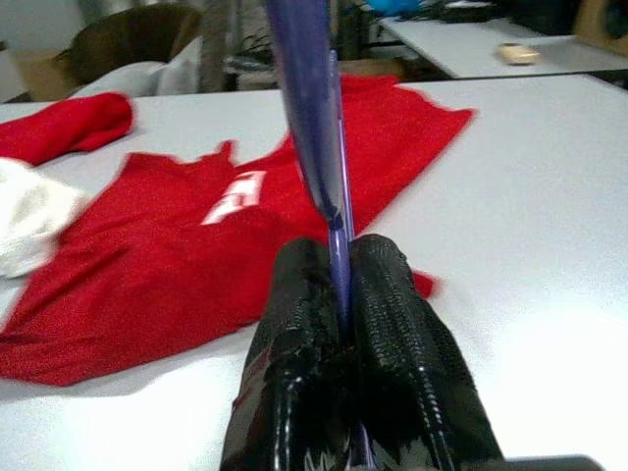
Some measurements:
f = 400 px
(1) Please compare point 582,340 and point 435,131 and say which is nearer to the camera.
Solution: point 582,340
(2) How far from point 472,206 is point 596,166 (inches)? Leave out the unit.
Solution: 6.3
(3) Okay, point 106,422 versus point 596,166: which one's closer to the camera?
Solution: point 106,422
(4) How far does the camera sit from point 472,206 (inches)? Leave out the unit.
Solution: 13.2
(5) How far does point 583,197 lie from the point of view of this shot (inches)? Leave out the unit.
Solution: 13.6
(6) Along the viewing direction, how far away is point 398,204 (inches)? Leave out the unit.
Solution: 13.4
